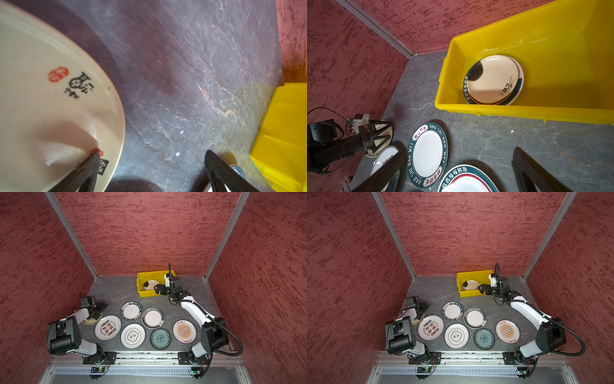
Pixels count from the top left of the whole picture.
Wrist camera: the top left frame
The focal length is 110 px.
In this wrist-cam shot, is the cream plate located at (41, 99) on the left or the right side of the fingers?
left

